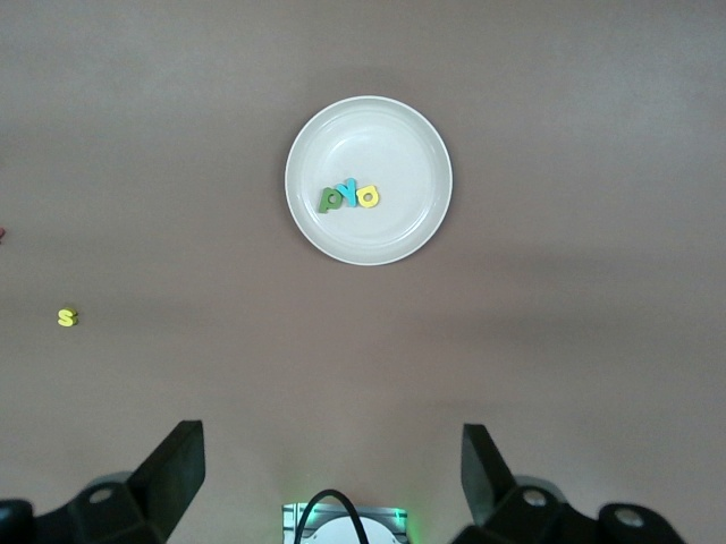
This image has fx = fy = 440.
Give me the depth of the surface at (135,441).
1. 105.4 cm
2. 169.1 cm
3. 65.7 cm

3. 65.7 cm

Is the surface at (692,409) out past 100 cm from the camera?
1. No
2. Yes

1. No

How far apart, point to point, are the surface at (58,383) and the surface at (303,203)?
1. 45.3 cm
2. 12.0 cm
3. 23.3 cm

1. 45.3 cm

please estimate depth for the surface at (303,203)
1. 79.2 cm
2. 53.9 cm

2. 53.9 cm

Length of the straight line joining the surface at (168,36) and the surface at (692,409)?
1. 49.3 cm
2. 85.2 cm

2. 85.2 cm

does the camera sit more than 30 cm from the surface at (58,383)
1. No
2. Yes

2. Yes

